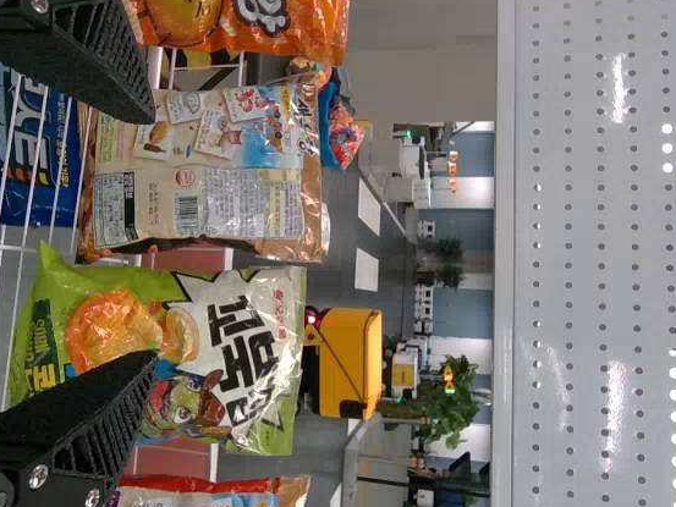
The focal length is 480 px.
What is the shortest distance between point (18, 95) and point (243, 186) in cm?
20.2

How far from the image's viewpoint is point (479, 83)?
1.920m

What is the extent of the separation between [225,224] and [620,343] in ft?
1.042

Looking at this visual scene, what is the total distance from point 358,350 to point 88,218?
3061 millimetres

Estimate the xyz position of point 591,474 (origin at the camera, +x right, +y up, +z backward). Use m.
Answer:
(0.185, -0.162, -0.353)

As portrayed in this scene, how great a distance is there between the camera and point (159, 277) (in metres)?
0.395

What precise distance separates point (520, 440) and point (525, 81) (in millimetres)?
289

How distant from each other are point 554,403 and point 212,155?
1.086ft

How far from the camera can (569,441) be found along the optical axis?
359 millimetres

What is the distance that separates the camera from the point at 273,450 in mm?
413

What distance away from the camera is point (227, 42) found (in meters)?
0.439

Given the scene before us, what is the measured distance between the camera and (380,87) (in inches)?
78.91

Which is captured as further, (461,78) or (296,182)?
(461,78)

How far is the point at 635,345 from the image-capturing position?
13.99 inches

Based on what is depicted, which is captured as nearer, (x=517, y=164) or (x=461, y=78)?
(x=517, y=164)

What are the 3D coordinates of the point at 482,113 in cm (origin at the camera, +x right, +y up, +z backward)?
(66.0, 64.6, -217.1)

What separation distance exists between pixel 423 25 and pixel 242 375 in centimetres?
158.4

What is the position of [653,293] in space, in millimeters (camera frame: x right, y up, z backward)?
(236, -30, -356)

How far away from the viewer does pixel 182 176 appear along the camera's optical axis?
1.266 ft

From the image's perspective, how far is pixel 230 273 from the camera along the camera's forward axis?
41.6 cm

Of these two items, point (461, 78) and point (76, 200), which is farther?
point (461, 78)
